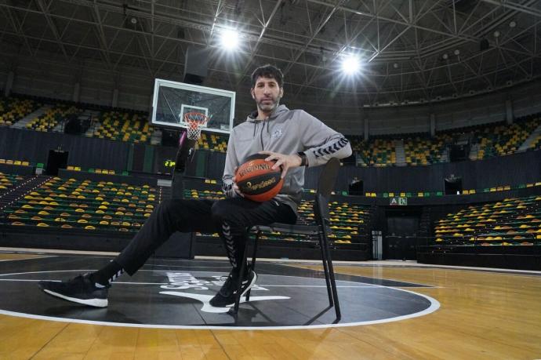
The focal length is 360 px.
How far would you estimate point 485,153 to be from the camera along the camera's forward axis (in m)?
17.5

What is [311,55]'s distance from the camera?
18.1 m

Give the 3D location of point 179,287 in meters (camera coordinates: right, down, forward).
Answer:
(-0.75, 0.89, 2.97)

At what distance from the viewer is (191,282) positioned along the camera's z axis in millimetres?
3381

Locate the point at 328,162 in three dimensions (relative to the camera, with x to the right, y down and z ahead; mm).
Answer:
(341, -102, 2129)

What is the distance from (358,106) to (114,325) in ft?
69.9

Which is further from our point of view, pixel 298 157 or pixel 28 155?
pixel 28 155

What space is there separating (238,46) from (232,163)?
1467 centimetres

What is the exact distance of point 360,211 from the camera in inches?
671

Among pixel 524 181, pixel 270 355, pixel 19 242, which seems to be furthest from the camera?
pixel 524 181

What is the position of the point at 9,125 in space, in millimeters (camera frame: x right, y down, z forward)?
(-11604, -2401, 15945)

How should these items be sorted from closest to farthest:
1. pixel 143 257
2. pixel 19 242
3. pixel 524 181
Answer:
pixel 143 257 < pixel 19 242 < pixel 524 181

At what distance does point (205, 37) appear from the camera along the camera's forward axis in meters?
16.1

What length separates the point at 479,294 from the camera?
3471mm

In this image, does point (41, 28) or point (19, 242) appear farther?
point (41, 28)

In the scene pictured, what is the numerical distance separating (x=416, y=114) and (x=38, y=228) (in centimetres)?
1908

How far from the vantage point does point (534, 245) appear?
9.87 metres

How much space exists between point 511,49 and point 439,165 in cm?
577

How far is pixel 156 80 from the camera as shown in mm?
8398

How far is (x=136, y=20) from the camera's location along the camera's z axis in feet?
47.1

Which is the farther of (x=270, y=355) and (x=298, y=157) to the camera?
(x=298, y=157)

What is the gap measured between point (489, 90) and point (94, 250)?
19249 mm

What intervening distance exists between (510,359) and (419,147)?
66.7 ft
